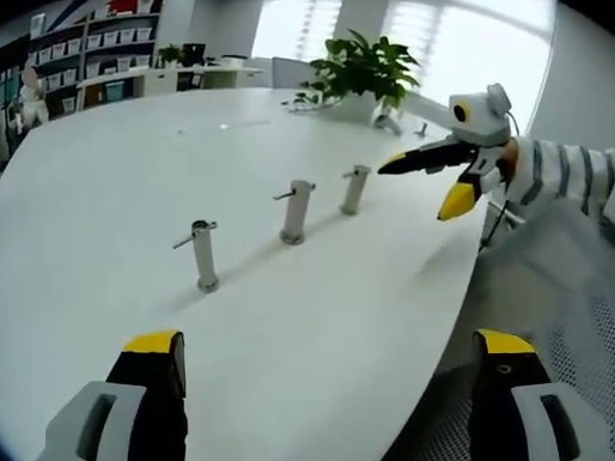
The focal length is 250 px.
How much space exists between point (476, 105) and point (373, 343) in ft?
0.898

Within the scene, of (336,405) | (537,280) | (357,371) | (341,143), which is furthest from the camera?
(341,143)

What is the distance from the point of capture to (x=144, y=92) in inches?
78.97

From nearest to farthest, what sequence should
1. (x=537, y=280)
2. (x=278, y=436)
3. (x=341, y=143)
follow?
(x=278, y=436), (x=537, y=280), (x=341, y=143)

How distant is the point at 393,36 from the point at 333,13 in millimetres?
1010

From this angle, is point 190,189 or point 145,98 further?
point 145,98

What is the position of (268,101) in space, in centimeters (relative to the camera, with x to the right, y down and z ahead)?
(-15.7, -49.9, 88.9)

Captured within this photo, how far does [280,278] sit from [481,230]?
0.378 m

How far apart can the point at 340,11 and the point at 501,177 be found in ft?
10.587

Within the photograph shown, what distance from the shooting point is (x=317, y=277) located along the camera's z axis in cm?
23.5

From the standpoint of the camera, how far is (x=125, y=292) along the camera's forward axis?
171mm

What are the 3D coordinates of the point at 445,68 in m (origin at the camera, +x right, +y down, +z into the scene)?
(1.291, -1.539, 1.789)

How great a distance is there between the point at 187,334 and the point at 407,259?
24.2cm

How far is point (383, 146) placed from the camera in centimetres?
65.7

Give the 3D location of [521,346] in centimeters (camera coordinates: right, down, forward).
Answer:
(8.8, 5.0, 7.0)

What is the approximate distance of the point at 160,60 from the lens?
232.4 cm

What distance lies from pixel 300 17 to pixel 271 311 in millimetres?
3973

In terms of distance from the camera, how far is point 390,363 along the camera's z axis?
0.173 meters

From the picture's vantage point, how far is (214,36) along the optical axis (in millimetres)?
4078

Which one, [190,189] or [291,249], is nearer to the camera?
[291,249]

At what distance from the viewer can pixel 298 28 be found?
2782 millimetres

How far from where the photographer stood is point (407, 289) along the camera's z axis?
0.242 metres

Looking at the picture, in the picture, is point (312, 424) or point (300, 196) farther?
point (300, 196)
